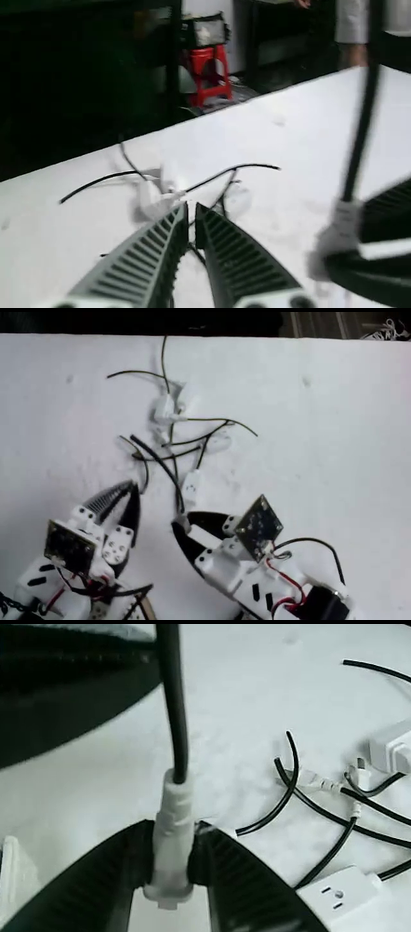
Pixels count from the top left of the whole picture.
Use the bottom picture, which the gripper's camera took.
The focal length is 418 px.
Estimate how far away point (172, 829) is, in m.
0.116
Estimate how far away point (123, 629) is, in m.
0.145
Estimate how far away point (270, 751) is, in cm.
38.1
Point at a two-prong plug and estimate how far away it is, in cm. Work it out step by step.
Position in the image: (172, 811)
Edges: (153, 836), (192, 843)
Size in pixels = sqrt((192 - 153)^2 + (843 - 836)^2) = 40 px
True size ≈ 1.1 cm
Depth = focal length * true size / size in pixels = 418 * 1.1 / 40 = 11.5 cm
